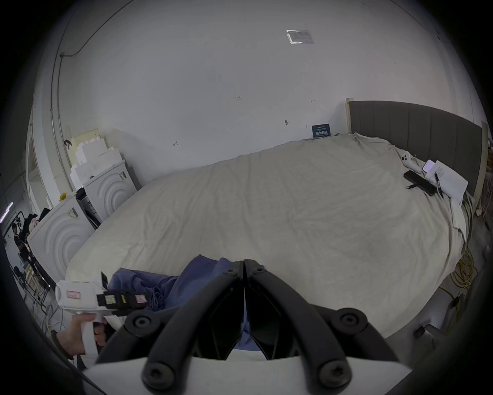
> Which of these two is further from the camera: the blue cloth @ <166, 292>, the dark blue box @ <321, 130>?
the dark blue box
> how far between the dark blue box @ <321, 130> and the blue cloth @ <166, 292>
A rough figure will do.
143 centimeters
